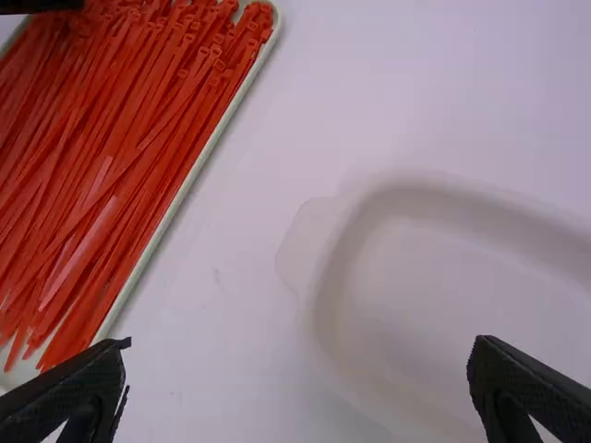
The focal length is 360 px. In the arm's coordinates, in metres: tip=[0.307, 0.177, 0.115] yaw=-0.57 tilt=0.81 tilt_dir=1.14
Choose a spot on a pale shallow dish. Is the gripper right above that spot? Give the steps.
Pale shallow dish: pixel (403, 268)
Where the gripper would land: (330, 357)
Offset right in the picture ≈ 0.049 m
Offset up in the picture ≈ 0.057 m
Picture right, in the arm's axes = (cos(yaw), sin(yaw)) = (cos(-0.57), sin(-0.57)) = (0.842, -0.540)
Picture up, in the arm's axes = (-sin(yaw), cos(yaw)) = (0.540, 0.842)
Move = offset right × picture right + offset up × picture up = 0.049 × (0.842, -0.540) + 0.057 × (0.540, 0.842) = (0.072, 0.022) m
Target = tip + move = (0.307, 0.177) + (0.072, 0.022) = (0.379, 0.199) m
Distance to move = √(0.072² + 0.022²) = 0.075 m
Lined up (within 0.02 m)? 0.075 ≥ 0.02, so no
